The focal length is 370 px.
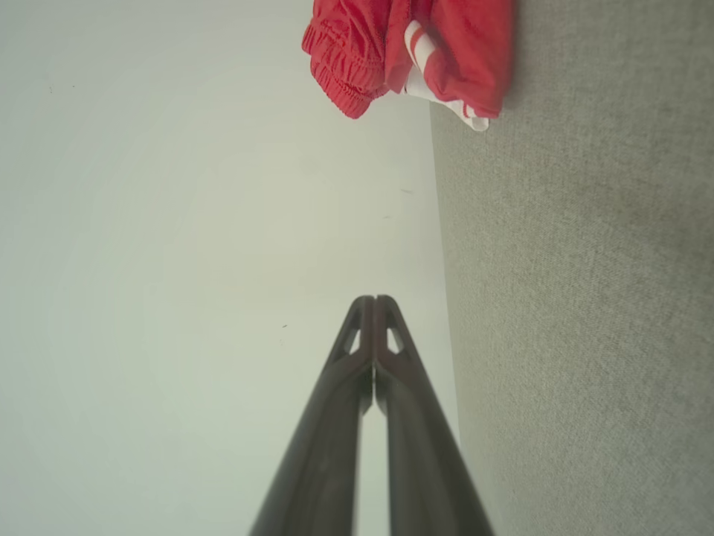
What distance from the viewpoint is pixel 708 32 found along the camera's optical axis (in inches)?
3.02

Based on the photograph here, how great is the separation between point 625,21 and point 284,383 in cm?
61.2

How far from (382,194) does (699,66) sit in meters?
0.43

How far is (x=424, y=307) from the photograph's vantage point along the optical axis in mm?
580

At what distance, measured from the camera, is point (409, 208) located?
0.51 meters

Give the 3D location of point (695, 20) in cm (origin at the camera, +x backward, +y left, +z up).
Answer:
(-7.9, -8.3, 6.1)

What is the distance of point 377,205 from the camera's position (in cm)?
50.9

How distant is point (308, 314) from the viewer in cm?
57.5

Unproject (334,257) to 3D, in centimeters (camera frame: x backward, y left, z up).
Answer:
(-53.9, 3.3, 1.4)

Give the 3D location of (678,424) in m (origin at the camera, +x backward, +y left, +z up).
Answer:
(-0.104, -0.100, -0.049)

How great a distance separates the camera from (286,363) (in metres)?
0.60

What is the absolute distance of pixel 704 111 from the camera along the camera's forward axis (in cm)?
8.1

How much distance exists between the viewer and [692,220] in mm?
89

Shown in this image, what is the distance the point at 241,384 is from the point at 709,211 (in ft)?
2.07

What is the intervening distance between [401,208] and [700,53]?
434 mm

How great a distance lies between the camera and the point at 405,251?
0.54 meters
